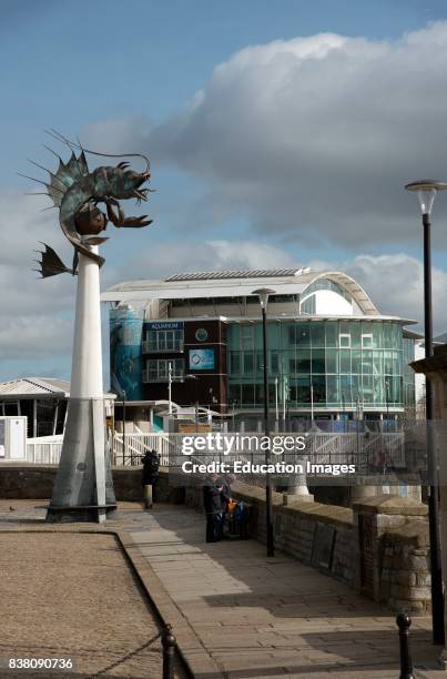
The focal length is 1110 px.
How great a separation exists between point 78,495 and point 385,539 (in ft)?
49.9

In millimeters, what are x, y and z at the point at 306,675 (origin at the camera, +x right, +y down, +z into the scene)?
(699, 2819, 9312)

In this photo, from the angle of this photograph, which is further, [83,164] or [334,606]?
[83,164]

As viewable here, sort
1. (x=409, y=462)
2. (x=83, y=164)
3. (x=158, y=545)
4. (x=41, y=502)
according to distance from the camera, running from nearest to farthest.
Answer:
(x=158, y=545)
(x=83, y=164)
(x=41, y=502)
(x=409, y=462)

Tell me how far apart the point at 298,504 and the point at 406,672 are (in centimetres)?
1158

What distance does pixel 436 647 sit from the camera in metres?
10.3

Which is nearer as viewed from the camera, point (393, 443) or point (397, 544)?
point (397, 544)

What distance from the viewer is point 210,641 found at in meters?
11.0

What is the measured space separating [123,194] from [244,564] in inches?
481

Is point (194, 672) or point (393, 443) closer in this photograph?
point (194, 672)

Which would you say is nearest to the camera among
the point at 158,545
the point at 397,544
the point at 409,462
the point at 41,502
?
the point at 397,544

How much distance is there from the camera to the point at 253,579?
51.6 feet

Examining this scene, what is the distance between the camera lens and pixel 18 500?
3544 cm

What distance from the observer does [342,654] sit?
33.3 ft

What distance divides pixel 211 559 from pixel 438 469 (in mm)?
8821

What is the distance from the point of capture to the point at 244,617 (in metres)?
12.4

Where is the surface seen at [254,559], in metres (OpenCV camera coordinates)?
(0.51, 3.64, 18.34)

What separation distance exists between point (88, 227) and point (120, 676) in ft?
61.2

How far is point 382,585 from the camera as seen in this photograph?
41.4 ft

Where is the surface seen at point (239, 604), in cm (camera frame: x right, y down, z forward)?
(19, 320, 1341)

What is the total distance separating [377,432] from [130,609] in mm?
39548

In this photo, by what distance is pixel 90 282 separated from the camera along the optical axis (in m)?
26.7

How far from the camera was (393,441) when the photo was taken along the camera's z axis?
48000mm
